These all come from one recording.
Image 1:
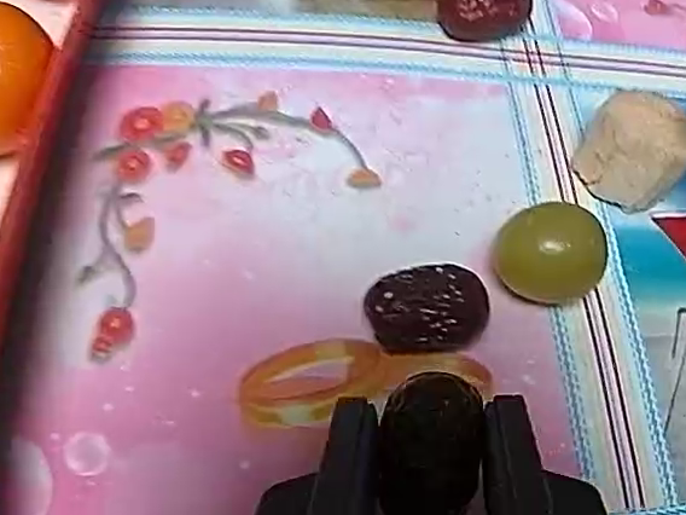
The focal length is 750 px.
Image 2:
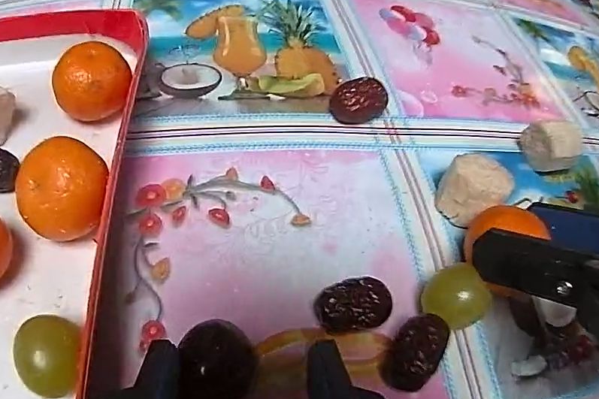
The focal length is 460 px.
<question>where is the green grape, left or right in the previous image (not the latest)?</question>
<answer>right</answer>
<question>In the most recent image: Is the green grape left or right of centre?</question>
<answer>left</answer>
